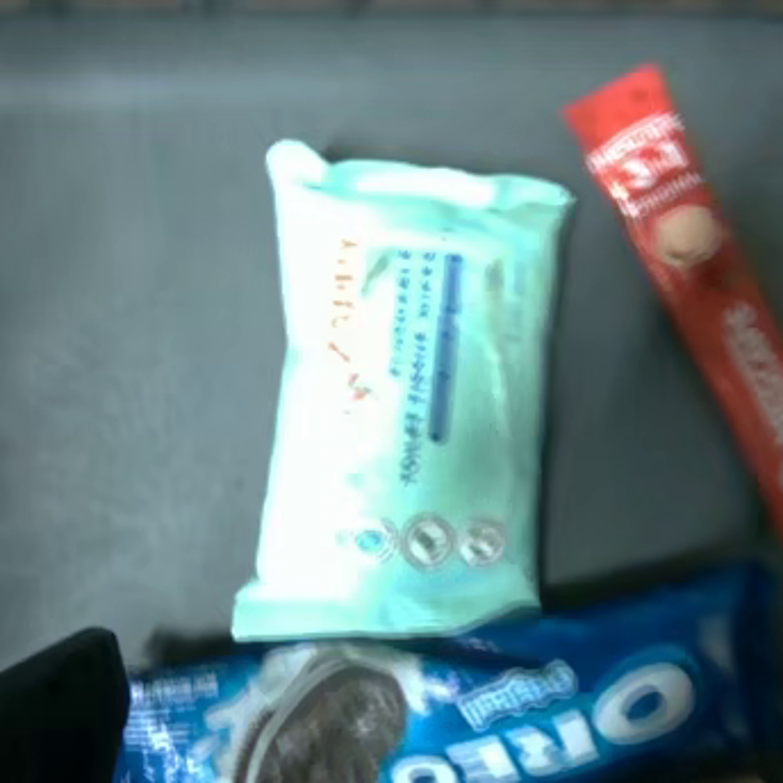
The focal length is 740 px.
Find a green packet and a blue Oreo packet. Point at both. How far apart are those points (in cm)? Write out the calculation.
Green packet: pixel (417, 246), depth ≈ 18.9 cm
Blue Oreo packet: pixel (549, 704), depth ≈ 20.0 cm
Offset across the image ≈ 12.6 cm
Depth offset = 20.0 - 18.9 = 1.1 cm
Straight-line distance = √(offset across the image² + depth offset²) = √(12.6² + 1.1²) = 12.6 cm
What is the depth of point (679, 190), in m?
0.220
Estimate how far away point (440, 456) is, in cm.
19.7
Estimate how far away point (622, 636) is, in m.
0.206
